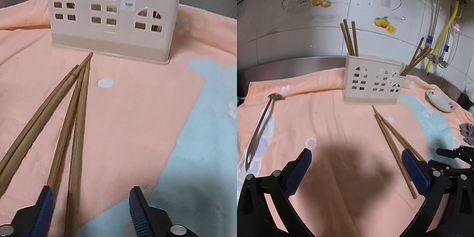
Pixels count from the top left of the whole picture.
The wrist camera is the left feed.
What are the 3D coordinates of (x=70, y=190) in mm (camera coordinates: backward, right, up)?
(-143, -34, -52)

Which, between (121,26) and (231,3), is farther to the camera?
(231,3)

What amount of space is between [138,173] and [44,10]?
1.166 ft

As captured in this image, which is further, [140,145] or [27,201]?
[140,145]

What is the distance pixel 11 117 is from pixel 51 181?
9.0 centimetres

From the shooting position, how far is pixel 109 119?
0.667ft

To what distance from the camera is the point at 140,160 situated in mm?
171

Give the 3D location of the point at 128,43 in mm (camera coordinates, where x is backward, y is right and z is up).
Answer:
(-283, 16, 106)

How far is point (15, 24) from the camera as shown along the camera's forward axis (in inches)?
14.42

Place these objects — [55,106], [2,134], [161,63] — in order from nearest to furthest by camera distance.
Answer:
[2,134]
[55,106]
[161,63]

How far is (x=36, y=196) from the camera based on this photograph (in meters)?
0.136

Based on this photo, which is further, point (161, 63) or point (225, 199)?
point (161, 63)

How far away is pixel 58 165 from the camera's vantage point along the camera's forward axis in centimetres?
15.6

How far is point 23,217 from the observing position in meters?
0.079

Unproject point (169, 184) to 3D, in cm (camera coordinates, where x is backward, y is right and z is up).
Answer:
(-15.6, 4.1, -5.1)

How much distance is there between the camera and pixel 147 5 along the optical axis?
241 millimetres

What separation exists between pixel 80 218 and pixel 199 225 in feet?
0.287

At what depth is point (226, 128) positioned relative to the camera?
0.688 feet

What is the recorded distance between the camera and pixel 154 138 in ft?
0.624

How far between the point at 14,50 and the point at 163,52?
0.232 meters

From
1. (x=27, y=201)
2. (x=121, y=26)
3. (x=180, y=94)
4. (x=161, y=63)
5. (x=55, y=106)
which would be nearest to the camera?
(x=27, y=201)

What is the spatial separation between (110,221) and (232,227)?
97 millimetres

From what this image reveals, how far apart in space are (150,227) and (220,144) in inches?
5.67
